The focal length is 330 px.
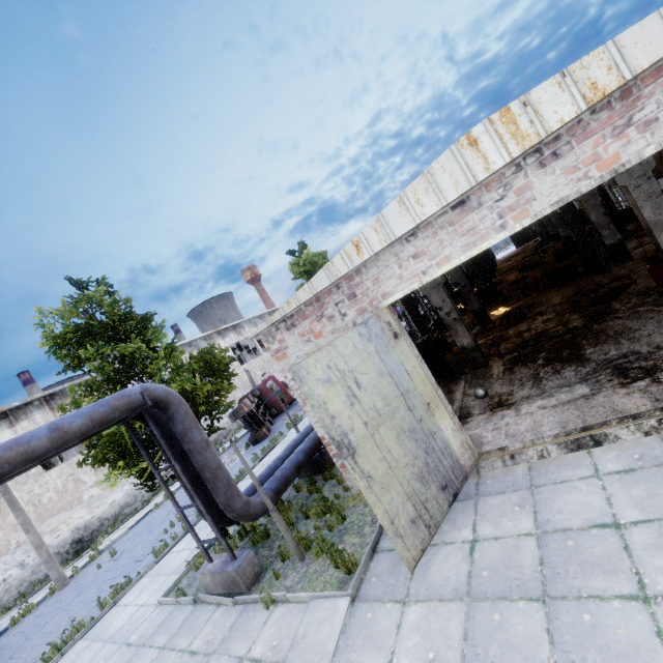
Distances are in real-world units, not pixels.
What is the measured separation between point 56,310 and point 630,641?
12.8 meters

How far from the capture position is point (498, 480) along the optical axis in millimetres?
6395

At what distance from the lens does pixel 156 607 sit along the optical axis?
9117mm

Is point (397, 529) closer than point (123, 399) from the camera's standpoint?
Yes

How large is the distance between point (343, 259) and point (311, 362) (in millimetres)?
2529

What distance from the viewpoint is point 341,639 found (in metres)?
5.08

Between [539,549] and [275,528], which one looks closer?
[539,549]

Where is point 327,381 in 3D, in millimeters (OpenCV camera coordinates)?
(-61, 848, 5594)

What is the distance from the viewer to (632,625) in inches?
134

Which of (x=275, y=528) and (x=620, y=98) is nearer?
(x=620, y=98)

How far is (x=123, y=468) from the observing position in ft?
29.7

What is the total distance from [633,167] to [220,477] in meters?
13.4

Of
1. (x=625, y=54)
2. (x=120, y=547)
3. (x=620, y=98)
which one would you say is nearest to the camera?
(x=625, y=54)

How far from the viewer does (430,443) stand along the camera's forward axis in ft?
21.2

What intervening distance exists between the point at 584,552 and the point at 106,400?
871cm

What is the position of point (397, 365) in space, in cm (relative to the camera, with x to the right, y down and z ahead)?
(132, 67, 663)

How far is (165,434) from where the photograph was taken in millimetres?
8695

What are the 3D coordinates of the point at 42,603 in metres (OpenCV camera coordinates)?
(-13.29, 12.52, 15.27)

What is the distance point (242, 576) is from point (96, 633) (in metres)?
6.21

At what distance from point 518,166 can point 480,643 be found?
6744 millimetres

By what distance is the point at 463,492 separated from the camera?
662 cm

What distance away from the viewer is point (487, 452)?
7.23m

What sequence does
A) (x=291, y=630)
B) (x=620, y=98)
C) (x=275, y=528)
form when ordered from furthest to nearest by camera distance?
(x=275, y=528) > (x=291, y=630) > (x=620, y=98)
